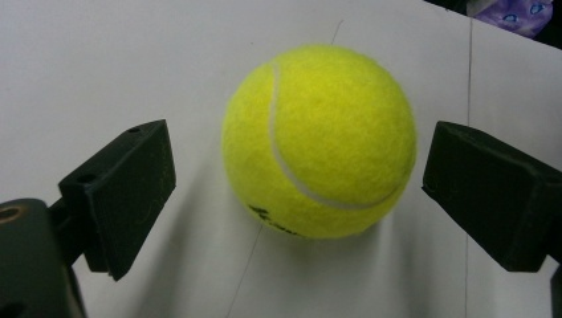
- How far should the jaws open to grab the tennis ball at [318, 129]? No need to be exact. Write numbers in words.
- Six centimetres.
